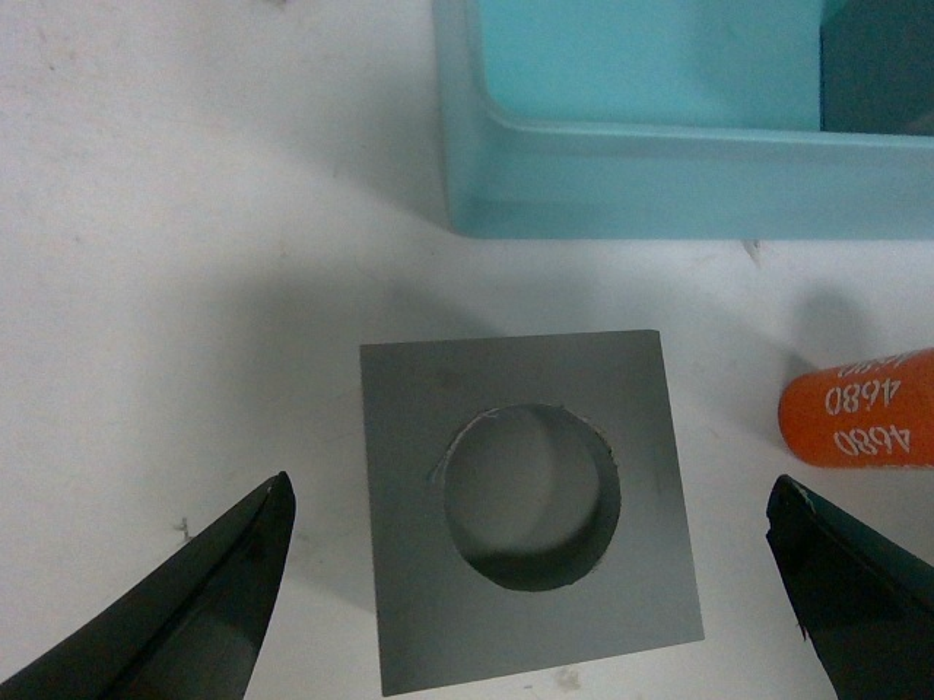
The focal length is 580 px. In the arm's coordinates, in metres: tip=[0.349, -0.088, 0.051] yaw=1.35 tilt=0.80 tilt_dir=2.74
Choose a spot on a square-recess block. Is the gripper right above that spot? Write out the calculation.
Square-recess block: at (533, 543)
Spot straight below the gripper: (451, 493)
Error right in the image ≈ 0.024 m
Error up in the image ≈ -0.013 m
Image right, in the arm's axes = (cos(yaw), sin(yaw)) = (cos(1.35), sin(1.35)) = (0.219, 0.976)
Image up, in the arm's axes = (-sin(yaw), cos(yaw)) = (-0.976, 0.219)
Move = error right × image right + error up × image up = 0.024 × (0.219, 0.976) + (-0.013) × (-0.976, 0.219) = (0.018, 0.021) m
New position = tip + move = (0.349, -0.088) + (0.018, 0.021) = (0.367, -0.067) m
Distance to move = √(0.018² + 0.021²) = 0.028 m
Lined up (within 0.02 m)? 0.028 ≥ 0.02, so no
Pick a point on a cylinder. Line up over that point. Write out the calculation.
Cylinder: at (861, 414)
Spot straight below the gripper: (451, 493)
Error right in the image ≈ 0.164 m
Error up in the image ≈ 0.034 m
Image right, in the arm's axes = (cos(yaw), sin(yaw)) = (cos(1.35), sin(1.35)) = (0.219, 0.976)
Image up, in the arm's axes = (-sin(yaw), cos(yaw)) = (-0.976, 0.219)
Move = error right × image right + error up × image up = 0.164 × (0.219, 0.976) + 0.034 × (-0.976, 0.219) = (0.003, 0.168) m
New position = tip + move = (0.349, -0.088) + (0.003, 0.168) = (0.352, 0.080) m
Distance to move = √(0.003² + 0.168²) = 0.168 m
Lined up to begin with (within 0.02 m)? 0.168 ≥ 0.02, so no
